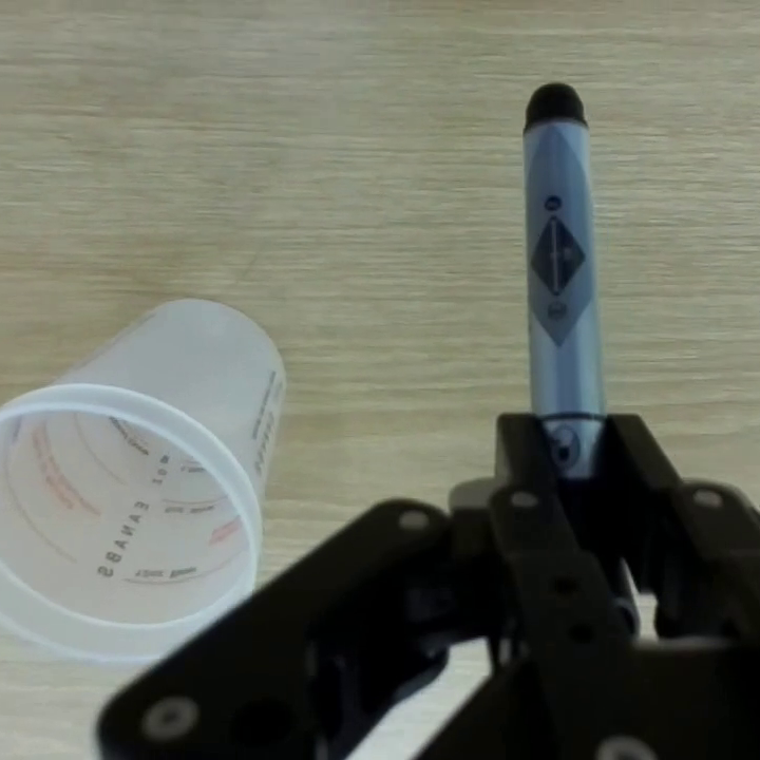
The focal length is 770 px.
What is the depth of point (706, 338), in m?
0.303
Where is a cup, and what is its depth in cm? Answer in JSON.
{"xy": [99, 487], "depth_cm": 27.2}
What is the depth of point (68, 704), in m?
0.400
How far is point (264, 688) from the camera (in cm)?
8.7
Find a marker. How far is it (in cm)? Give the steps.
Pixel: (559, 209)
Edges: (528, 283), (595, 279)
Apparent size = sqrt((595 - 528)**2 + (283 - 279)**2) = 67 px
True size ~ 1.4 cm
Distance from the camera = focal length * true size / apparent size = 770 * 1.4 / 67 = 16.1 cm
